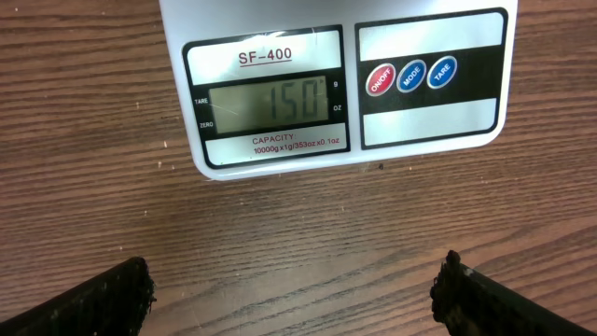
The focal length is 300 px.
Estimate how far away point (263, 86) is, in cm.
13.2
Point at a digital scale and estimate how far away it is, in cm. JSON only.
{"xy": [324, 83], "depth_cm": 13.4}
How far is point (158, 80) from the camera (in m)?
0.147
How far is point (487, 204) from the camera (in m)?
0.171
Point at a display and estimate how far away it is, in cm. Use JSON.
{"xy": [283, 103], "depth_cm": 13.5}
